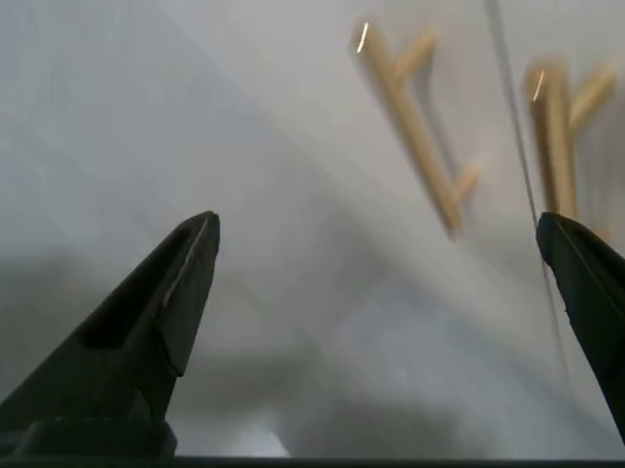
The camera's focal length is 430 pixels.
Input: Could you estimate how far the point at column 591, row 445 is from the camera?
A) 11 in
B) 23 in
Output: B)
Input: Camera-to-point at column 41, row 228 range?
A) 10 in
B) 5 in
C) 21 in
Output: C)
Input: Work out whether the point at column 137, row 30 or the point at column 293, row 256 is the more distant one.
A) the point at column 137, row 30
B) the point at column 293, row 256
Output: B)
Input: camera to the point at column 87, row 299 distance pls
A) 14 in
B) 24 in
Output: B)
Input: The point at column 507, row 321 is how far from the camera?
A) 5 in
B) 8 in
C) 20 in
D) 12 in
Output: C)
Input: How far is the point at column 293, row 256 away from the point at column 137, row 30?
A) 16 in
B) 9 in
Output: A)
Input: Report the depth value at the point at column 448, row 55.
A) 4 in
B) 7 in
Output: B)
